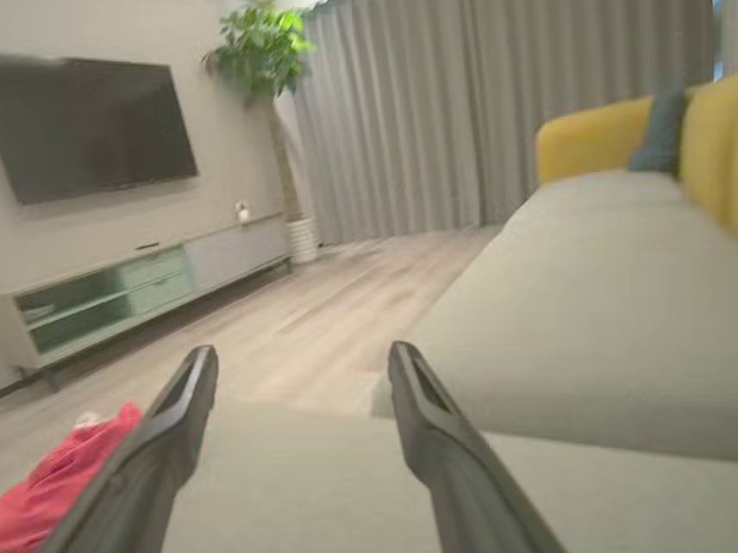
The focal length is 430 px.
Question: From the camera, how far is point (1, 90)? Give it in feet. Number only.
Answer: 6.2

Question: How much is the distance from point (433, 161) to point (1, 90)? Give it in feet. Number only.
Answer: 10.0

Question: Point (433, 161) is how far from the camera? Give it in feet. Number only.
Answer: 12.6

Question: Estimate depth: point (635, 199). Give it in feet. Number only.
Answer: 5.1

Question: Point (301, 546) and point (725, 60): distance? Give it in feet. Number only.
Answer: 11.3

